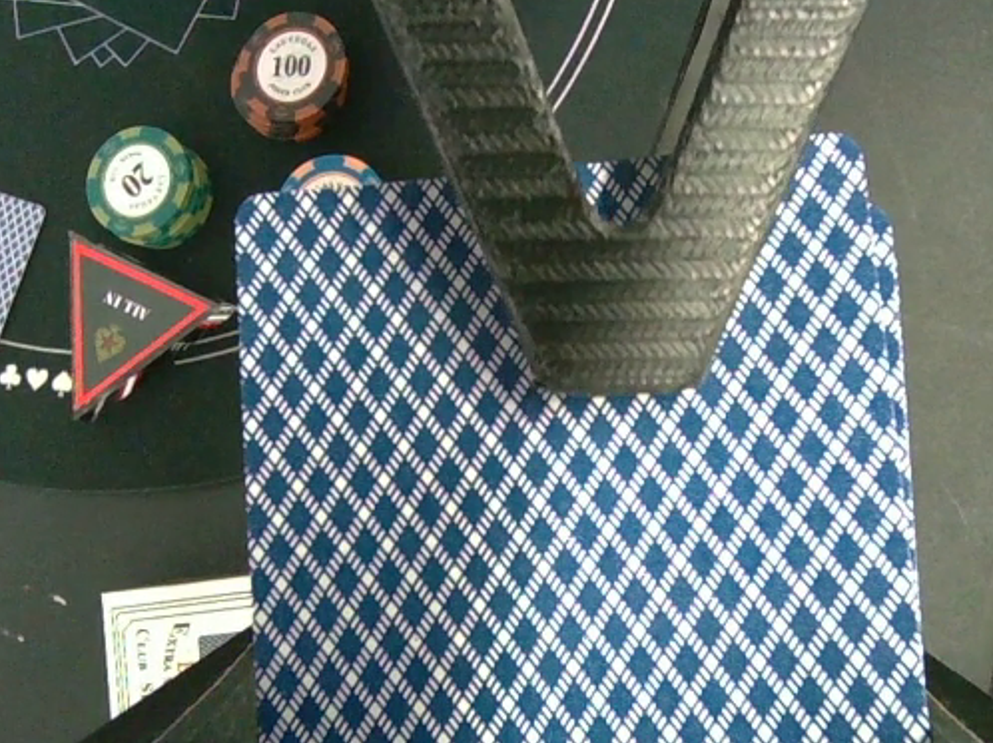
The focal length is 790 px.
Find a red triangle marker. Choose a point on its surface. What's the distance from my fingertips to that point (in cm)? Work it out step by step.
Where the fingertips would meet: pixel (572, 660), depth ≈ 9.6 cm
Red triangle marker: pixel (130, 313), depth ≈ 27.3 cm
Forward = object depth - fingertip depth = 27.3 - 9.6 = 17.7 cm
Right of the fingertips ≈ -15.4 cm
Down from the fingertips ≈ -6.0 cm
Distance = √(forward² + right² + down²) = √(17.7² + (-15.4)² + (-6.0)²) = 24.2 cm
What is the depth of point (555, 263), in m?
0.067
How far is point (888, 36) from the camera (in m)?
0.257
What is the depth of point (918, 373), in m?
0.246
